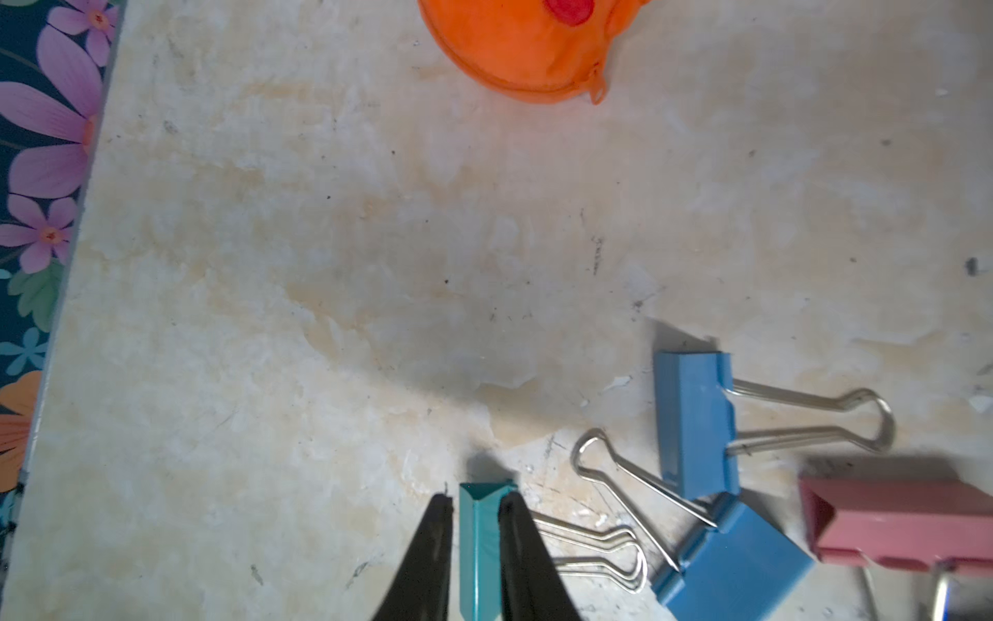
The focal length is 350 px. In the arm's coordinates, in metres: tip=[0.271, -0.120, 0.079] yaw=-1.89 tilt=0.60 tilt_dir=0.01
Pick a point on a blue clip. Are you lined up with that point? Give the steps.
Blue clip: at (742, 563)
Spot straight below the gripper: (513, 440)
Offset right in the picture ≈ 0.089 m
Offset up in the picture ≈ -0.038 m
Picture right, in the arm's axes = (cos(yaw), sin(yaw)) = (cos(-1.89), sin(-1.89)) = (-0.314, -0.949)
Picture up, in the arm's axes = (-sin(yaw), cos(yaw)) = (0.949, -0.314)
Move = offset right · picture right + offset up · picture up = 0.089 · (-0.314, -0.949) + (-0.038) · (0.949, -0.314) = (-0.064, -0.073) m
Target = tip + move = (0.271, -0.120) + (-0.064, -0.073) = (0.207, -0.193) m
Length of the move = √((-0.064)² + (-0.073)²) = 0.097 m
Lined up (within 0.02 m)? 0.097 ≥ 0.02, so no
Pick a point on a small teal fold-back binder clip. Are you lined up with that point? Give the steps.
Small teal fold-back binder clip: at (701, 443)
Spot straight below the gripper: (513, 440)
Offset right in the picture ≈ 0.075 m
Offset up in the picture ≈ 0.006 m
Picture right, in the arm's axes = (cos(yaw), sin(yaw)) = (cos(-1.89), sin(-1.89)) = (-0.314, -0.949)
Picture up, in the arm's axes = (-sin(yaw), cos(yaw)) = (0.949, -0.314)
Move = offset right · picture right + offset up · picture up = 0.075 · (-0.314, -0.949) + 0.006 · (0.949, -0.314) = (-0.018, -0.073) m
Target = tip + move = (0.271, -0.120) + (-0.018, -0.073) = (0.253, -0.193) m
Length of the move = √((-0.018)² + (-0.073)²) = 0.075 m
Lined up (within 0.02 m)? 0.075 ≥ 0.02, so no
